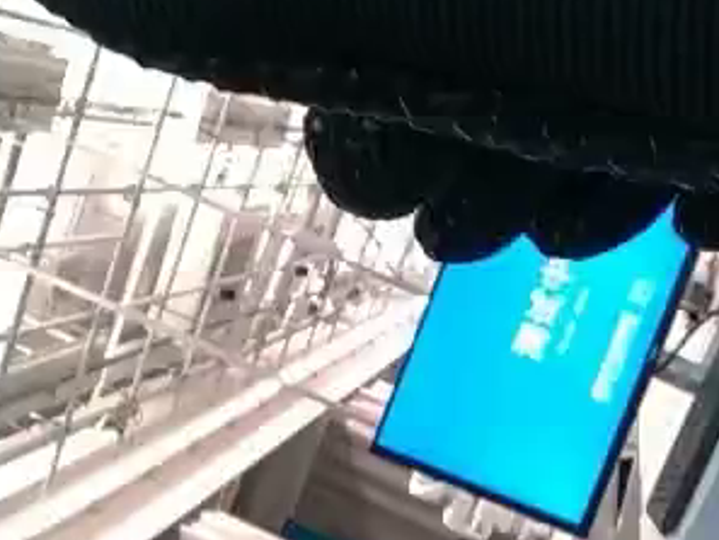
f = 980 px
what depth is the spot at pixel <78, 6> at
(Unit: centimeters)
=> around 8.1cm
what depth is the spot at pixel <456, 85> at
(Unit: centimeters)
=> around 6.8cm
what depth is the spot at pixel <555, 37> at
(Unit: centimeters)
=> around 6.3cm
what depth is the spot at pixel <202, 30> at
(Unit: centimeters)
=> around 7.5cm
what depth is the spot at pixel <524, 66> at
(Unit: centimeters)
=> around 6.4cm
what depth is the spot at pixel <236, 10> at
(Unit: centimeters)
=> around 7.3cm
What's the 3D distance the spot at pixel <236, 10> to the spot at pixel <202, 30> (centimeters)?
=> around 0.3cm
